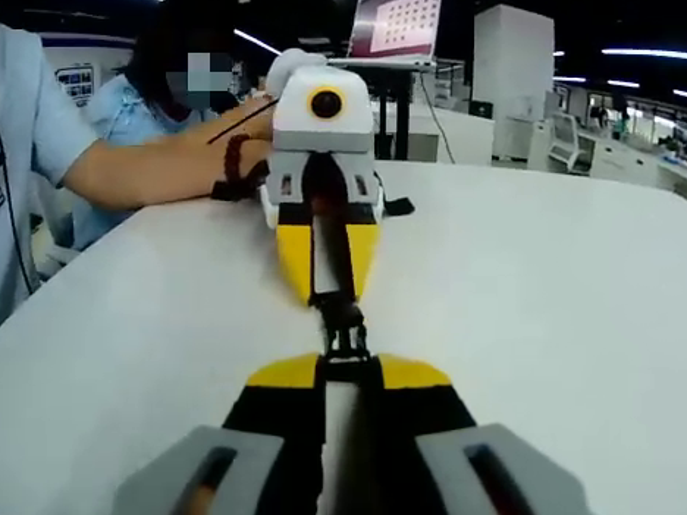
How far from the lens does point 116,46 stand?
3.300m

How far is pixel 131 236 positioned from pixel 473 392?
0.992ft

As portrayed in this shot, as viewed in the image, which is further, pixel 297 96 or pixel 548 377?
pixel 297 96

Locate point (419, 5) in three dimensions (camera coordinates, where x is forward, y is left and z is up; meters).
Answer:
(0.509, -0.170, 0.562)

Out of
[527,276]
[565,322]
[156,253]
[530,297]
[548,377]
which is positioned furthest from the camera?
[156,253]

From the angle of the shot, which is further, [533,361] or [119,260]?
[119,260]

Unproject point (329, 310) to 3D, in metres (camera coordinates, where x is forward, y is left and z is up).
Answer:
(0.163, 0.007, -0.028)

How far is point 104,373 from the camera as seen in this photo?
0.377 feet

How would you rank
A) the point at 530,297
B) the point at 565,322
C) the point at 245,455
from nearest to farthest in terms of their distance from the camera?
the point at 245,455 < the point at 565,322 < the point at 530,297

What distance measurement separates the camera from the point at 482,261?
0.709 ft

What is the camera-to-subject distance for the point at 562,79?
4.021m

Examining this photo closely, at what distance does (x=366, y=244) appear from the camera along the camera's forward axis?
0.188 metres

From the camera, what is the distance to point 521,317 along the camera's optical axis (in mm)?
159

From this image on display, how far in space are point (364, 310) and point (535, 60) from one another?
5.014 meters

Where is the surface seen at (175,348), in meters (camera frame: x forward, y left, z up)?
(0.140, 0.087, -0.049)

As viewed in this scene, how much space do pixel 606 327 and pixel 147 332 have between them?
273mm

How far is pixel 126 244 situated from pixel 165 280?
0.092m

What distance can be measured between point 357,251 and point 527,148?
14.758 ft

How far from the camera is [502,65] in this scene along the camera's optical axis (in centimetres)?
335.4

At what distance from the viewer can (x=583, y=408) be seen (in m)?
0.097

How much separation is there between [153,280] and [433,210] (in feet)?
0.873

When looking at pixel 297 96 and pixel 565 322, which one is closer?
pixel 565 322

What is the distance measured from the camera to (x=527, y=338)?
144mm
